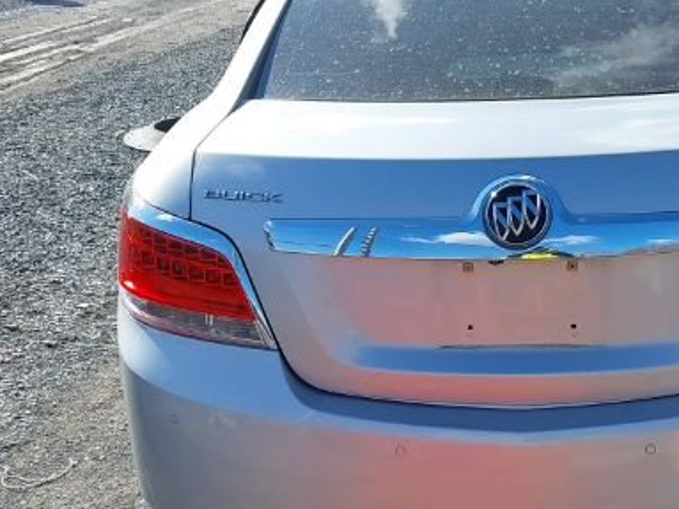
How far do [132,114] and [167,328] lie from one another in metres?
6.57

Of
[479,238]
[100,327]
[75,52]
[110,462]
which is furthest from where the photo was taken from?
[75,52]

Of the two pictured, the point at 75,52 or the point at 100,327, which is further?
the point at 75,52

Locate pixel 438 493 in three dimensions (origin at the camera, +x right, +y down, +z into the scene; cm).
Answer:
(18, 44, 203)

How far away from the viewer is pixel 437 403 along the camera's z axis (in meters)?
2.06

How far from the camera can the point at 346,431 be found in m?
2.07

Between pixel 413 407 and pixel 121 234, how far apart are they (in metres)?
0.76

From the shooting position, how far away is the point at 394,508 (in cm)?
206

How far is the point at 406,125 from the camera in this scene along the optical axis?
2.30 meters

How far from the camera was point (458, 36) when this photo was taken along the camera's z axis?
9.10 feet

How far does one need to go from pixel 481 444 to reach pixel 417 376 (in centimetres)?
18

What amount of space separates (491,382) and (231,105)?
3.26 ft

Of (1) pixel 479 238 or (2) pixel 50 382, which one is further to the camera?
(2) pixel 50 382

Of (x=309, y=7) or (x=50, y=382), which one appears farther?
(x=50, y=382)

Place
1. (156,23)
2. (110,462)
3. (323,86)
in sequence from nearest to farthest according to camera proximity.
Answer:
(323,86)
(110,462)
(156,23)

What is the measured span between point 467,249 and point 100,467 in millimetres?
1970

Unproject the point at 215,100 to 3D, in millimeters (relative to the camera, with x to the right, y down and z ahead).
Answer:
(-293, -372, 2712)

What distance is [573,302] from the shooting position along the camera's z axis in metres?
1.99

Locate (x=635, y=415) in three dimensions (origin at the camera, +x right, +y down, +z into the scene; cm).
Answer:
(54, 30, 196)

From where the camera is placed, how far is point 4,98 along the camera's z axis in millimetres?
9363

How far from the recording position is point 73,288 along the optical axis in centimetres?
513

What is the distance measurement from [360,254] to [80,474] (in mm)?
1833

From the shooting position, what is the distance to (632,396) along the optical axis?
1.99 meters
